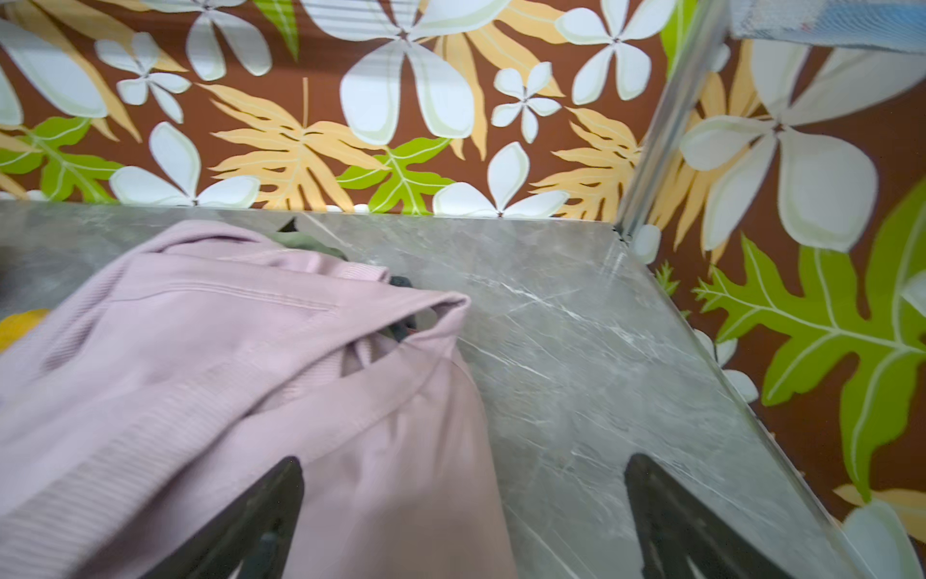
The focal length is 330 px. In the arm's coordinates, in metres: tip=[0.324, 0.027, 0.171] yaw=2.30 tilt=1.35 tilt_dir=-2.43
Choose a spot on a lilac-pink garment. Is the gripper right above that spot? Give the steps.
Lilac-pink garment: pixel (217, 360)
Going straight down, the gripper lands at: (449, 564)
Error right in the image: about -0.097 m
Error up in the image: about 0.044 m
Image right, in the arm's axes = (cos(yaw), sin(yaw)) = (cos(2.30), sin(2.30)) = (-0.666, 0.746)
Image up, in the arm's axes = (-sin(yaw), cos(yaw)) = (-0.746, -0.666)
Move = error right * image right + error up * image up = -0.097 * (-0.666, 0.746) + 0.044 * (-0.746, -0.666) = (0.032, -0.102) m
Target = tip + move = (0.324, 0.027) + (0.032, -0.102) = (0.356, -0.075) m
Length of the move = sqrt(0.032^2 + (-0.102)^2) = 0.107 m
Lined up (within 0.02 m)? 0.107 >= 0.02, so no
